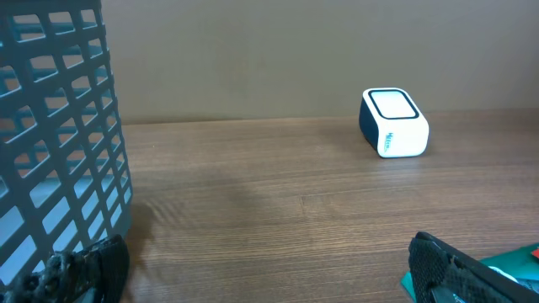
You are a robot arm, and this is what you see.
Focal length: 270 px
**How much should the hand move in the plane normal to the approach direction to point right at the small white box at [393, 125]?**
201 mm right, 87 mm down

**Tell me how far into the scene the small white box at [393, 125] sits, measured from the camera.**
450 mm

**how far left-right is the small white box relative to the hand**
201 mm right

